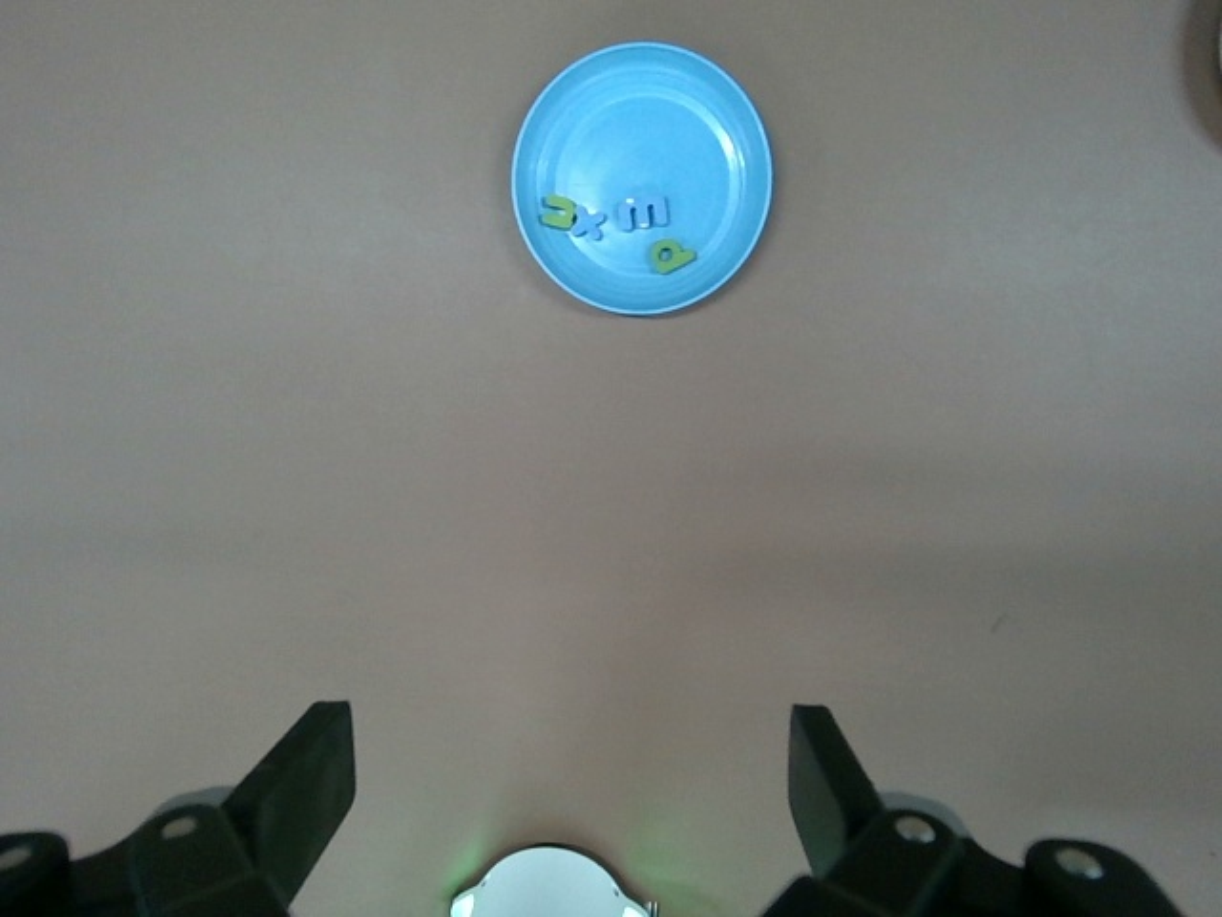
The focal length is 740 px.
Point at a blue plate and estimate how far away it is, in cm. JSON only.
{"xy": [642, 161], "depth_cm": 58.3}
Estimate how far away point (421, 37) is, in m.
0.577
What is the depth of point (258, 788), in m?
0.116
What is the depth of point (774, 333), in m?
0.607
